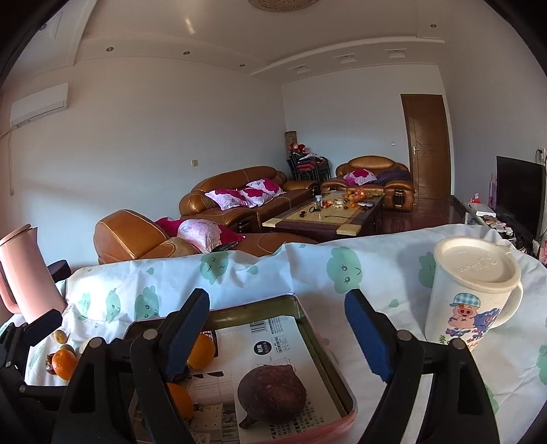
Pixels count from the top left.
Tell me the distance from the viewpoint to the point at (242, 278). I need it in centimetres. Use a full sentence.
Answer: From the lens, the point at (242, 278) is about 25.4 centimetres away.
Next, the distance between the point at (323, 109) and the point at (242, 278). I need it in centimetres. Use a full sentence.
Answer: The distance from the point at (323, 109) to the point at (242, 278) is 453.1 centimetres.
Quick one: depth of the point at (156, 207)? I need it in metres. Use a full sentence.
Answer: The distance from the camera to the point at (156, 207) is 2.271 metres.
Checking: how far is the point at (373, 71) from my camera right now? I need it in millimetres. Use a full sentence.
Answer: From the viewpoint of this photo, the point at (373, 71) is 2868 millimetres away.
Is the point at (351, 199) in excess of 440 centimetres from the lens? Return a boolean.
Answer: false
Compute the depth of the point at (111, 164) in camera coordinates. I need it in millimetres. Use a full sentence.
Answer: Along the camera's viewing axis, the point at (111, 164) is 1708 millimetres out.
